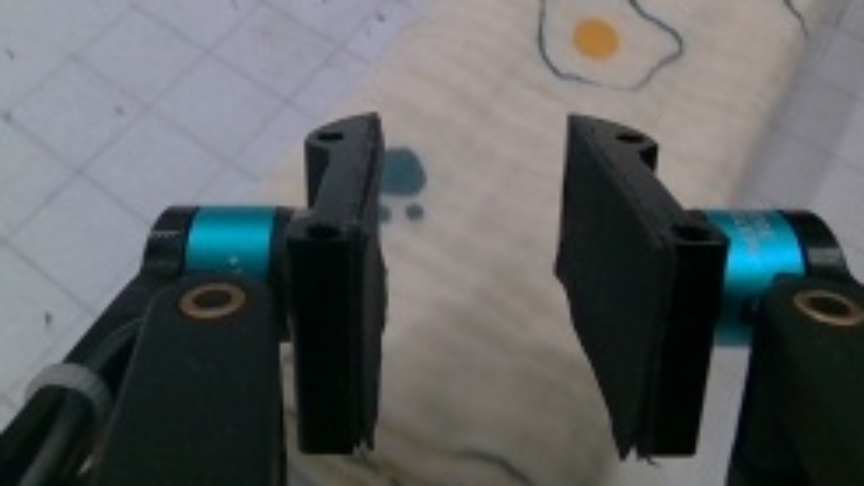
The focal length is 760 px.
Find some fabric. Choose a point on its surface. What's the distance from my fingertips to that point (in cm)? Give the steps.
Where the fingertips would meet: at (468, 186), depth ≈ 11.2 cm
Fabric: at (627, 12), depth ≈ 16.4 cm
Forward = object depth − fingertip depth = 16.4 − 11.2 = 5.2 cm
Right of the fingertips ≈ 4.0 cm
Down from the fingertips ≈ -3.5 cm
Distance = √(forward² + right² + down²) = √(5.2² + 4.0² + (-3.5)²) = 7.4 cm
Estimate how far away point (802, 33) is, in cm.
16.3
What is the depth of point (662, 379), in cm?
7.3
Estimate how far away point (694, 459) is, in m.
0.13
